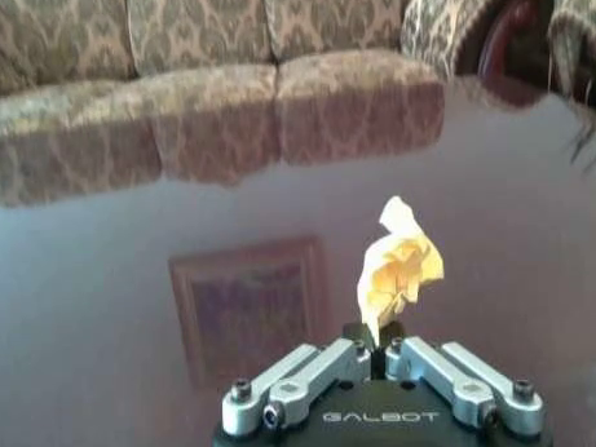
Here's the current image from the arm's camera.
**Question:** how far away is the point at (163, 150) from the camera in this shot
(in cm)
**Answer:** About 67.3 cm

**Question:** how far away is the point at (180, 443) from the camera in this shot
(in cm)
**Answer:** About 22.8 cm

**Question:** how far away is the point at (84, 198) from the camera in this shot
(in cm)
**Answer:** About 54.4 cm

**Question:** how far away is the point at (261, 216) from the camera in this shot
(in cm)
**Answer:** About 44.4 cm

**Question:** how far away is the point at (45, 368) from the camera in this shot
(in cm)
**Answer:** About 29.7 cm

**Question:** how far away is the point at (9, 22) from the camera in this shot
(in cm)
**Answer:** About 164.8 cm

